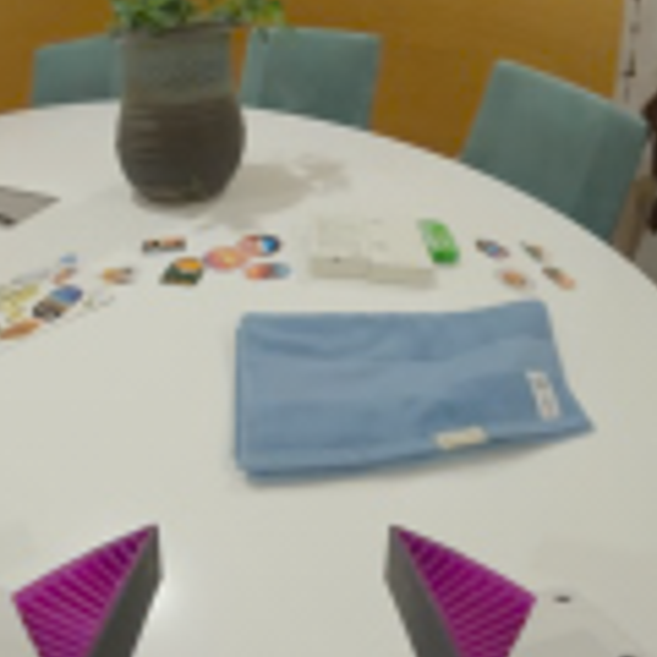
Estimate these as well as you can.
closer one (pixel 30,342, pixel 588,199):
pixel 30,342
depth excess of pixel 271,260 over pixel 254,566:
0.299 meters
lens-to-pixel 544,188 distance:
1.160 meters
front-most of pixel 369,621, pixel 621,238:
pixel 369,621
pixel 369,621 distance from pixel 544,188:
1.192 meters
